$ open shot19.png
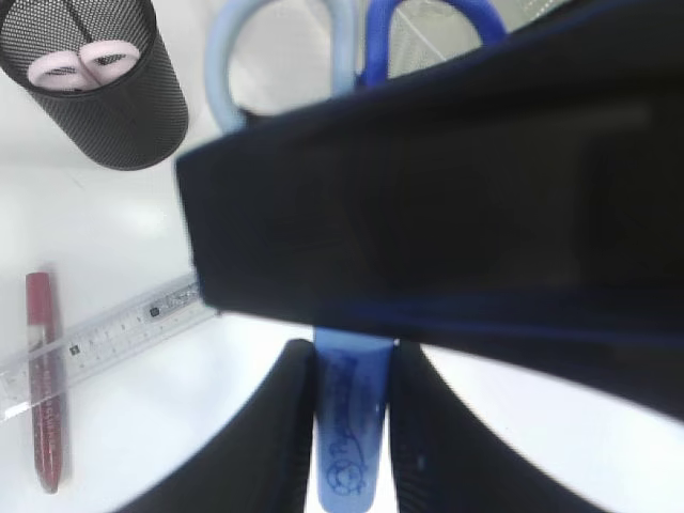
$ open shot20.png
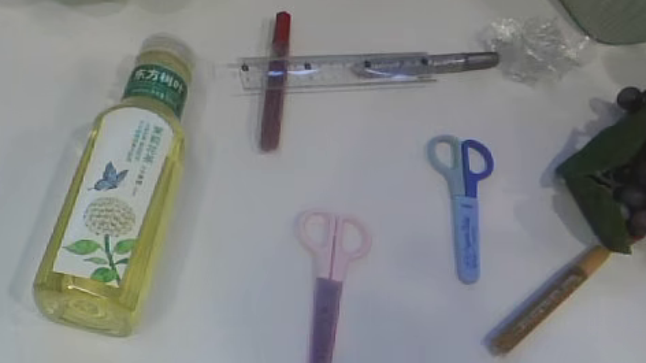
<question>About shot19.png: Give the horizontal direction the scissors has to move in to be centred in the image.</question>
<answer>right</answer>
